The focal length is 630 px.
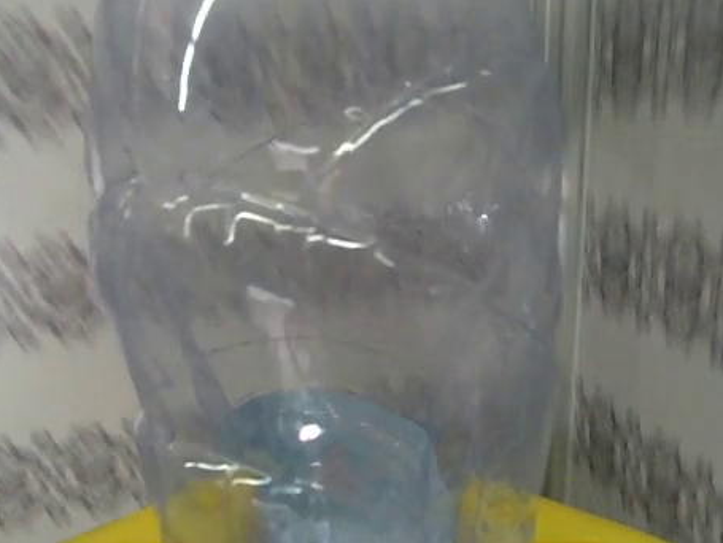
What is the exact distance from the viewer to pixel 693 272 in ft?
1.150

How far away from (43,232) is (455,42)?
0.279m

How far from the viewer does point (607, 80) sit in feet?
1.318

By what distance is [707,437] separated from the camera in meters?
0.354

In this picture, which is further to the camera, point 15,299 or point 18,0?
point 15,299

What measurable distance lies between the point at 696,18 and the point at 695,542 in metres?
0.299

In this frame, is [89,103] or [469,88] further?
[89,103]

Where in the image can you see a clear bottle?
(332, 250)

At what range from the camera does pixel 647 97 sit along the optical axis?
0.371m

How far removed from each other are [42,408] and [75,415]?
0.072ft

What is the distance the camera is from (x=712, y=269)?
1.105 ft

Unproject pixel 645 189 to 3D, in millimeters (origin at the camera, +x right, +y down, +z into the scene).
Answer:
(173, -50, 381)

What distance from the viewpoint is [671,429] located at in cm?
38.1

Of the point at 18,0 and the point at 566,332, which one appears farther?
the point at 566,332

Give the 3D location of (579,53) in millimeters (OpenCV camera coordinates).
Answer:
(145, -145, 417)

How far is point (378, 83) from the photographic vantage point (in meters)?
0.285

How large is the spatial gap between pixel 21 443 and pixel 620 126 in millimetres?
450

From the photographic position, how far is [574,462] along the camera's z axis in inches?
19.29
